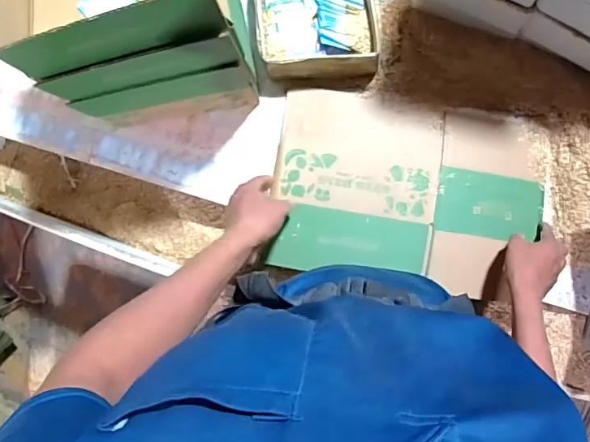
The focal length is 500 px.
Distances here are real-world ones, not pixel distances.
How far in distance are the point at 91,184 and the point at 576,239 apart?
88.6 cm

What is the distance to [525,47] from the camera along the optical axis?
2.332 feet

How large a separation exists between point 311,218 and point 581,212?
444 millimetres

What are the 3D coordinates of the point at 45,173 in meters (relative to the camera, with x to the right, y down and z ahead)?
(-0.500, -0.094, 0.913)

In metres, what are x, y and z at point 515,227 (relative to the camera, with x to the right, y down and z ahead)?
(0.345, 0.015, 0.722)

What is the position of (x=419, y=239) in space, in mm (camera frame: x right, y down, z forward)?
(188, 29, 732)

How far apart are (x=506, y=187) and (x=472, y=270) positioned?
0.137m

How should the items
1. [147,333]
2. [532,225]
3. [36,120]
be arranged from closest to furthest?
[147,333] → [532,225] → [36,120]

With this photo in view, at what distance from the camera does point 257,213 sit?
616 millimetres

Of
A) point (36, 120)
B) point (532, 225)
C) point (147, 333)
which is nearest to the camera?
point (147, 333)

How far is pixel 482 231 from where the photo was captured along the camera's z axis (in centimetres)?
72.5

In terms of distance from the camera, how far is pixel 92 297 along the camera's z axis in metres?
1.498

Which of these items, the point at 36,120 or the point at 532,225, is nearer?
the point at 532,225

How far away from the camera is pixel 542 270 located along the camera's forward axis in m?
0.597

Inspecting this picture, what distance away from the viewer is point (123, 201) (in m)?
0.888

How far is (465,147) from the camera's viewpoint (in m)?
0.736

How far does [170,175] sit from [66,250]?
922 mm

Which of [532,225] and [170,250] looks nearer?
[532,225]

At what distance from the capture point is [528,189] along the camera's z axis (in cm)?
72.3

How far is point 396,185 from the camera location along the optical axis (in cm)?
73.3

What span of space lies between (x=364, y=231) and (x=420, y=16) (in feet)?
1.181

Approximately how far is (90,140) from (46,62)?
0.326m
